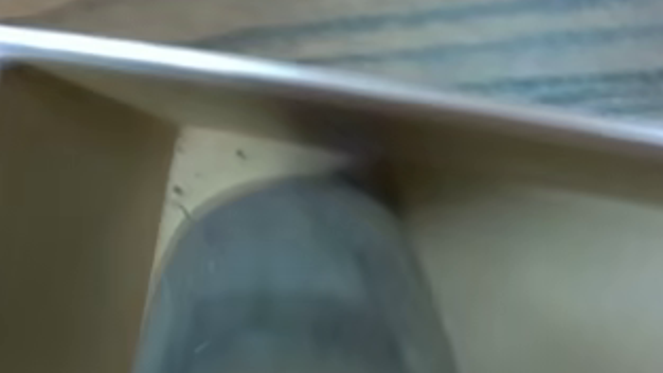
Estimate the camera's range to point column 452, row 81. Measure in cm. The camera is separated from point column 452, row 81 by 19.5 cm.
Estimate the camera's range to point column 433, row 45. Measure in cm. The camera is separated from point column 433, row 45 by 19.6 cm.
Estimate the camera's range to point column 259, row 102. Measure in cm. The camera is separated from point column 259, row 102 by 11.9 cm.
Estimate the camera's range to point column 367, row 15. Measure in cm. The camera is separated from point column 367, row 15 by 19.9 cm.
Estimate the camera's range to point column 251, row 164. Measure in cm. The camera is separated from point column 251, row 164 by 19.9 cm.
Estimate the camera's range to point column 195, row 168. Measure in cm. The camera is separated from point column 195, row 168 by 20.1 cm.
